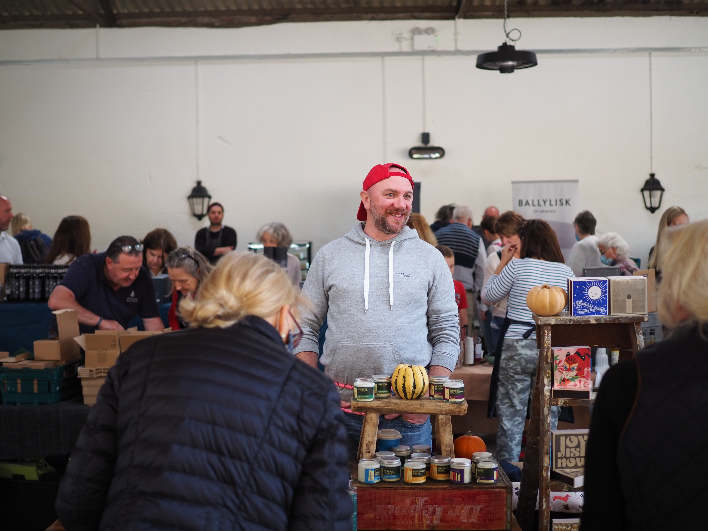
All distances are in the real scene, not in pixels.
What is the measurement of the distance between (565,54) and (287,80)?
3.50 metres

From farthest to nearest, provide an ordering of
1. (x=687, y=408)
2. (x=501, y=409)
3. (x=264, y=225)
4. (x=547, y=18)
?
(x=547, y=18) > (x=264, y=225) > (x=501, y=409) > (x=687, y=408)

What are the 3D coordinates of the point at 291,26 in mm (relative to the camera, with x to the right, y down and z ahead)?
(-785, -3015, 8172)

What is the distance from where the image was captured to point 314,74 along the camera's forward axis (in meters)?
8.20

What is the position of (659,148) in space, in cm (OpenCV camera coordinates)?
(383, -147, 812)

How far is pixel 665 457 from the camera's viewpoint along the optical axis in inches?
47.6

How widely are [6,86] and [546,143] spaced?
6941mm

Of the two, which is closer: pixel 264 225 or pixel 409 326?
pixel 409 326

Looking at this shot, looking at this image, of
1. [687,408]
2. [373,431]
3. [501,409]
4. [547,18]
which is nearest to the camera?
[687,408]

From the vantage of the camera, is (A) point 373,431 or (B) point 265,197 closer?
(A) point 373,431

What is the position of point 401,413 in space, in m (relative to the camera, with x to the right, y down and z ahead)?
(0.16, 0.50, 2.18)

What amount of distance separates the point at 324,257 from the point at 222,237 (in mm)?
5475

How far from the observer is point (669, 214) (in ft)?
15.6

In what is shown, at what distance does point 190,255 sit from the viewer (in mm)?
3439

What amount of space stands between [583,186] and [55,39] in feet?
22.9

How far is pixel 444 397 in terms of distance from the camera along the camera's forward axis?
2.14 meters

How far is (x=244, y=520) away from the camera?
1.25 m

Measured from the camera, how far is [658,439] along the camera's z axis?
47.7 inches

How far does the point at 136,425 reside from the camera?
4.32 feet

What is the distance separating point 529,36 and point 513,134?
124cm

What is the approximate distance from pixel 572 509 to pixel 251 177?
6495mm

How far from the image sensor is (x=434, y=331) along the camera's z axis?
8.13 feet

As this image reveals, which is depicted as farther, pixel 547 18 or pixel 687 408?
pixel 547 18
